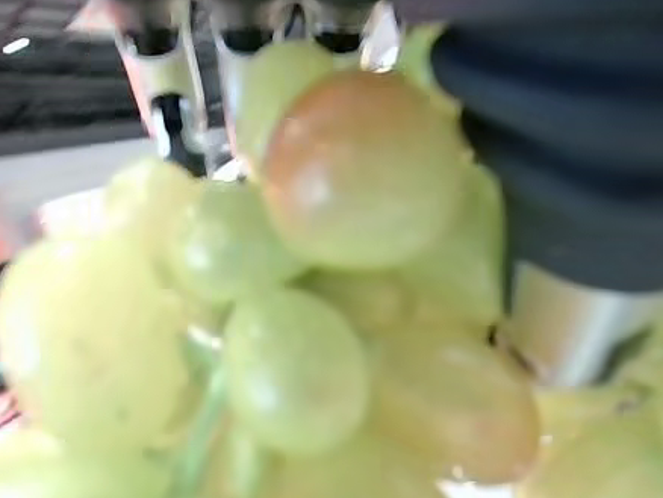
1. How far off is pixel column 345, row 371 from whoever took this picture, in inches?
It's 3.4 in away.
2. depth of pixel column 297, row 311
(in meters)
Somewhere near 0.088 m.
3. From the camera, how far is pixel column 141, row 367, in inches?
Roughly 3.4 in from the viewpoint.
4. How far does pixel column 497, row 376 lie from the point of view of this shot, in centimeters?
The camera is 8.9 cm from pixel column 497, row 376.
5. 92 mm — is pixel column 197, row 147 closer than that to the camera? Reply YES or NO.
NO
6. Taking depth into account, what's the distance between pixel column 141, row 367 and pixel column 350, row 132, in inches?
Estimated: 2.3 in.
